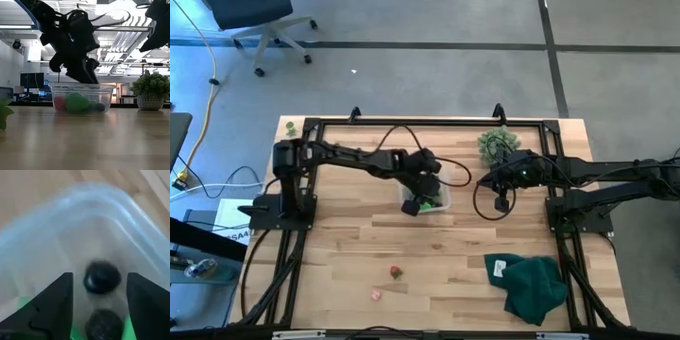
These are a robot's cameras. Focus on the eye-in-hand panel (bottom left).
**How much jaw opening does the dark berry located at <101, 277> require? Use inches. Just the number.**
1.0

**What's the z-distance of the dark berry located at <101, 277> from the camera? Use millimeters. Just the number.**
163

